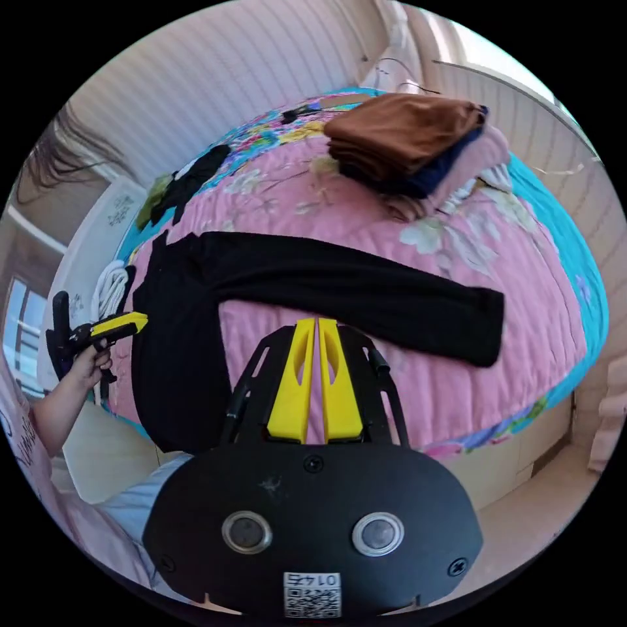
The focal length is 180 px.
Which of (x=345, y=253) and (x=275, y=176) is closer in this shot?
(x=345, y=253)

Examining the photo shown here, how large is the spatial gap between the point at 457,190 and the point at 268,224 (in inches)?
15.35

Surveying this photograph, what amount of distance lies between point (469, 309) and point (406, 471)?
255mm

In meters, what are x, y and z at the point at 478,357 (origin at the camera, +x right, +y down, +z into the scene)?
(0.214, 0.048, 0.183)

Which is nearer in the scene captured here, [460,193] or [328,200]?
[460,193]

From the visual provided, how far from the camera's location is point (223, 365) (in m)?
0.296

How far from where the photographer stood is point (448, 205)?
245mm

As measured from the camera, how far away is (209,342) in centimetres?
31.5

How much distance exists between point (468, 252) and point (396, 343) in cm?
19.4

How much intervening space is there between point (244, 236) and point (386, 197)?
1.032 ft

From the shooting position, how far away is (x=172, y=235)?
1.800 ft

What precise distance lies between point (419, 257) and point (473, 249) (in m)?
0.100

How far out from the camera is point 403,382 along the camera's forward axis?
0.215 metres

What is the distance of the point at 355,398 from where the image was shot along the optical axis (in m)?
0.069

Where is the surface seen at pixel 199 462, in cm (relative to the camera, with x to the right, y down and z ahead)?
(-3.7, 4.5, 4.1)

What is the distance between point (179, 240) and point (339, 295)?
56.1 centimetres

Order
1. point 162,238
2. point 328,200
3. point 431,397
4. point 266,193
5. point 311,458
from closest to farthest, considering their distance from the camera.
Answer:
point 311,458
point 431,397
point 328,200
point 266,193
point 162,238

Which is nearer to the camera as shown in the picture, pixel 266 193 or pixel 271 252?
pixel 271 252

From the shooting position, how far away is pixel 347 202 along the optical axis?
32.4 centimetres

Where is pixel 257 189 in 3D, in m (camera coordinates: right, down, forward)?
(-0.165, -0.369, 0.425)

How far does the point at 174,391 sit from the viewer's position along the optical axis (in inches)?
12.74

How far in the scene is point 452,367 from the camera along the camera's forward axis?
0.197 metres

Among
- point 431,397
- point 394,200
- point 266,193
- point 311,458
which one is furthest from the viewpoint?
point 266,193
